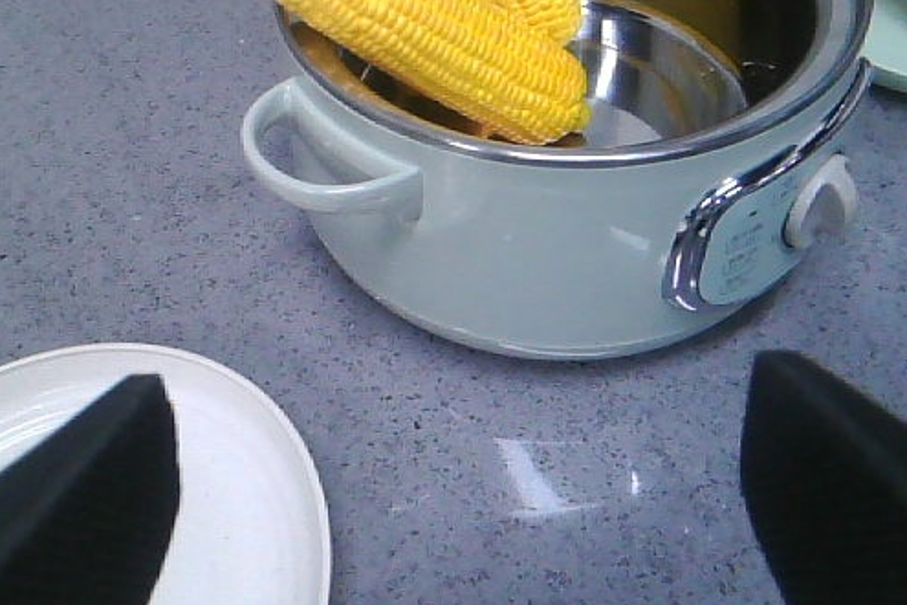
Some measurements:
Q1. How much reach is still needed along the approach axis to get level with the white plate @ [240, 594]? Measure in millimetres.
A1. About 150 mm.

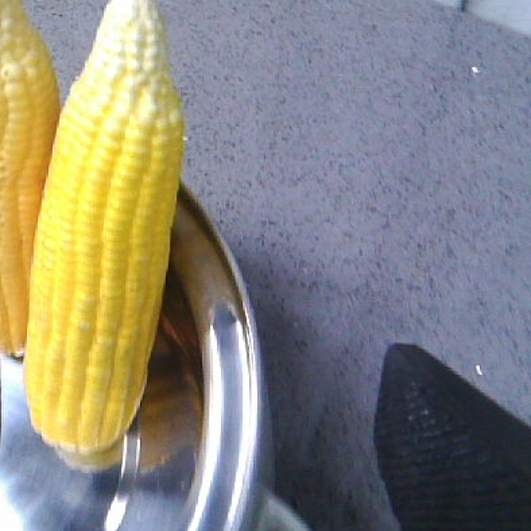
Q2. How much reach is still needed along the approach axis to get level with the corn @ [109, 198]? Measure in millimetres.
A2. About 96 mm.

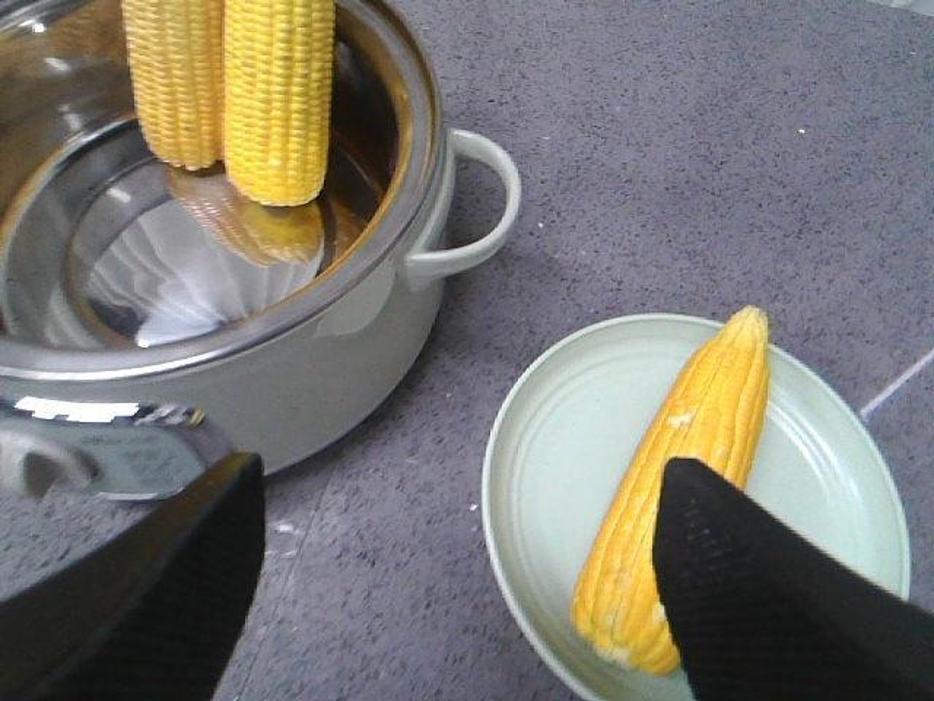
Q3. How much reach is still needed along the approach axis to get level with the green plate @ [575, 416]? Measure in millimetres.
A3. About 233 mm.

